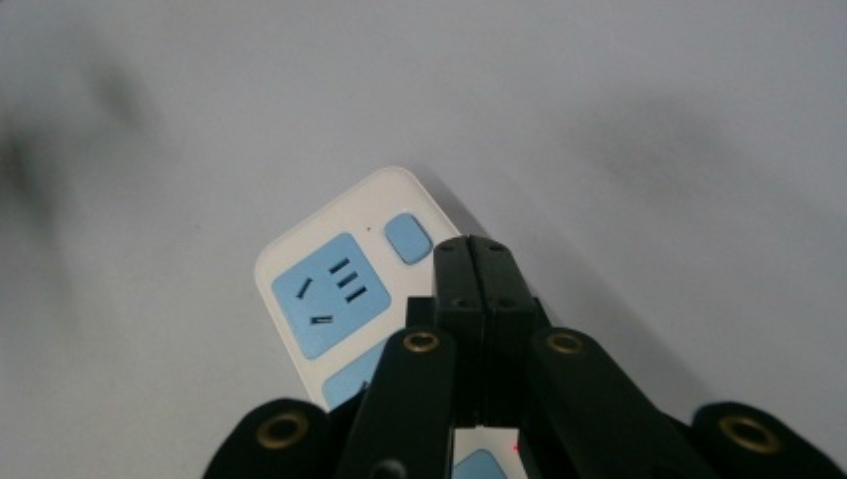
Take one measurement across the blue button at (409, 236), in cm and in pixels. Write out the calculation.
Actual size: about 1.2 cm
Edge pixels: (394, 248), (421, 228)
Apparent size = sqrt((421 - 394)^2 + (248 - 228)^2) = 34 px
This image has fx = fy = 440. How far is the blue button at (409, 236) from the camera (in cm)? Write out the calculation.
Distance from the camera = focal length * actual size / apparent size = 440 * 1.2 / 34 = 15.5 cm
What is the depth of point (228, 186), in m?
0.22
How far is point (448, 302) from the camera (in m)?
0.08
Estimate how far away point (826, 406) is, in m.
0.13
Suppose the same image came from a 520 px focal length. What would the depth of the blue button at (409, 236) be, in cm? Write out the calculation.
Distance from the camera = focal length * actual size / apparent size = 520 * 1.2 / 34 = 18.4 cm
